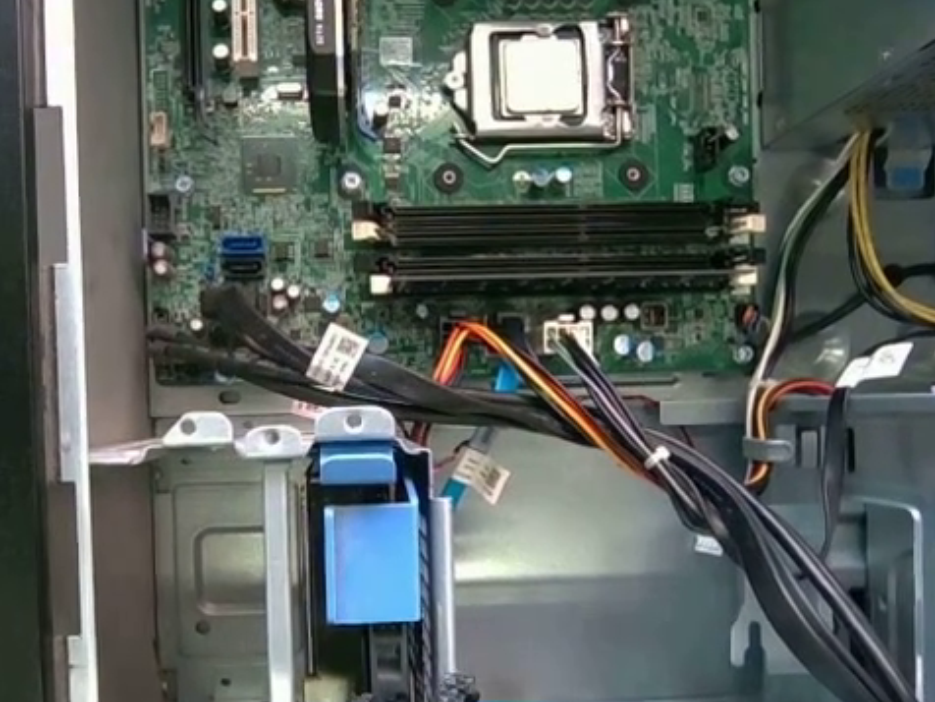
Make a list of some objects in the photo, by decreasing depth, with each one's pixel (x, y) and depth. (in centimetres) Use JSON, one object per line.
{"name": "yellow cable", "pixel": [448, 360], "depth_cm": 27.6}
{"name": "yellow cable", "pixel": [562, 400], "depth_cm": 26.1}
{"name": "blue plastic drive latch", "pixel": [374, 551], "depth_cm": 17.2}

